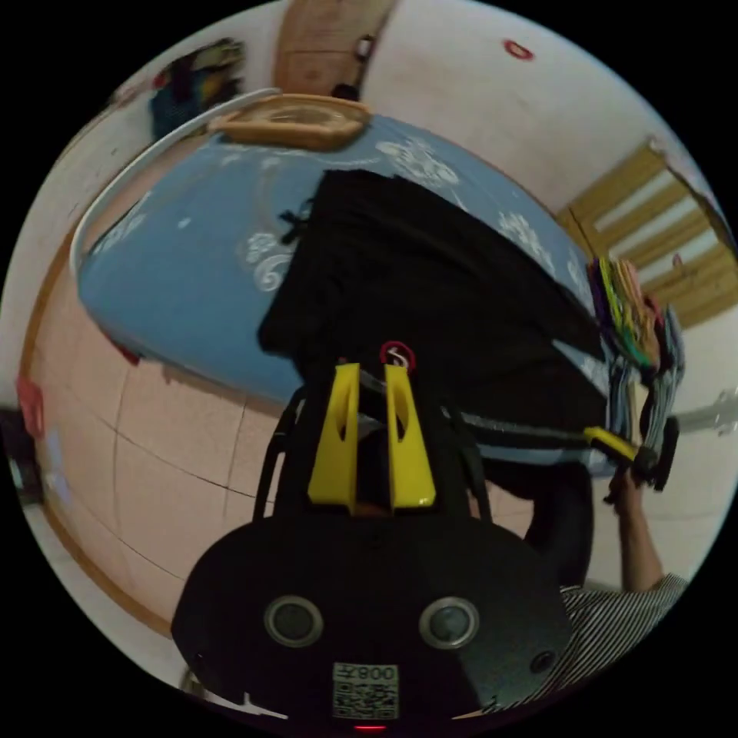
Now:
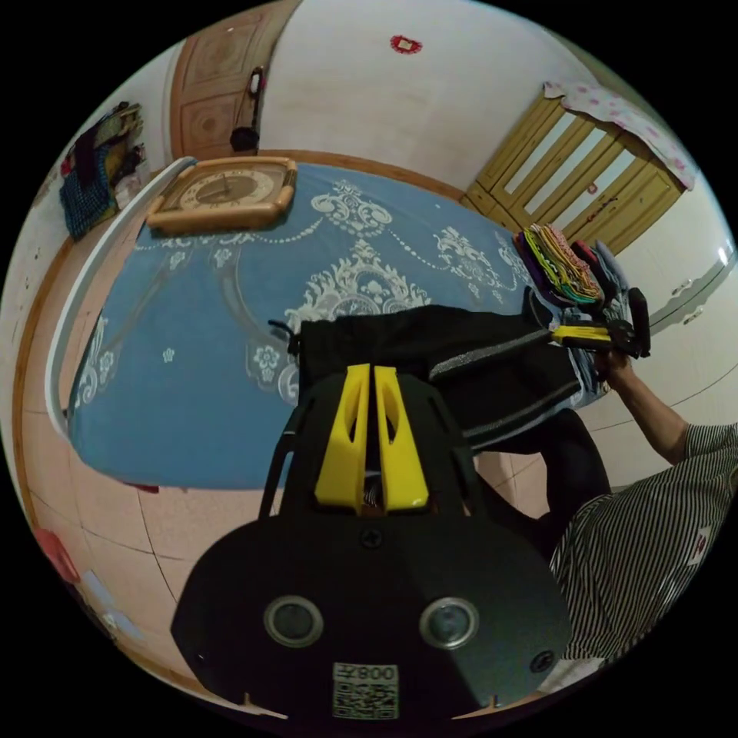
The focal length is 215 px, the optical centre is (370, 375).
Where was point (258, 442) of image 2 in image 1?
[211, 314]
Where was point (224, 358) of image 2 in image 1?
[225, 235]
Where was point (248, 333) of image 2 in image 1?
[259, 220]
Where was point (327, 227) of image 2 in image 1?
[384, 165]
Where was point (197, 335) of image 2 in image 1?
[214, 213]
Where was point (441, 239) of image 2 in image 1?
[506, 219]
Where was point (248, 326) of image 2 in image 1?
[261, 215]
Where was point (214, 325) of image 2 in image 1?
[233, 208]
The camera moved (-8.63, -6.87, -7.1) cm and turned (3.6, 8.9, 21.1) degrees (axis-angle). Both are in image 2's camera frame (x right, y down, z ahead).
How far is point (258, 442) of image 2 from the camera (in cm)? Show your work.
Match in image 1: (211, 314)
Lens distortion: too large to triangulate
Estimated depth ≈ 25.2 cm
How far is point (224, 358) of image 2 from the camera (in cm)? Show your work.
Match in image 1: (225, 235)
Lens distortion: too large to triangulate
Estimated depth ≈ 26.8 cm
